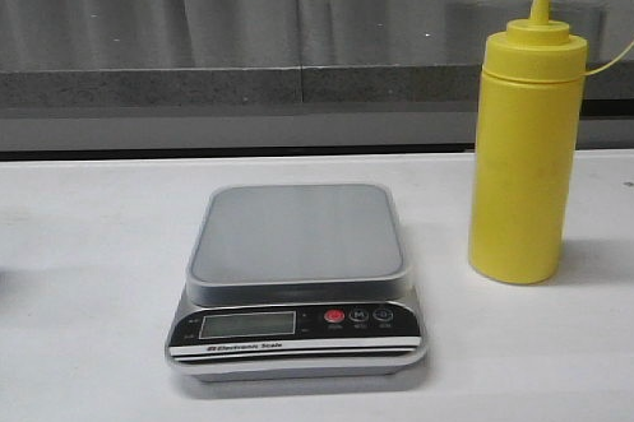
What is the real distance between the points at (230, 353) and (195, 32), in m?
1.03
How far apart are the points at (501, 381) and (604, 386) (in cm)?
5.4
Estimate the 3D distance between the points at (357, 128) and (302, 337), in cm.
36.3
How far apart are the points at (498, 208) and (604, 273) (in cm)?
9.5
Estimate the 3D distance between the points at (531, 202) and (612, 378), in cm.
11.9
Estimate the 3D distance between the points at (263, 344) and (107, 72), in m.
0.40
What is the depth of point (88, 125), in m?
0.67
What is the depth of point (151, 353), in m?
0.37
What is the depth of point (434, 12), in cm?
123.8
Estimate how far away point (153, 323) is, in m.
0.40
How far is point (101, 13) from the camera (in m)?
1.23
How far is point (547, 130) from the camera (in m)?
0.39
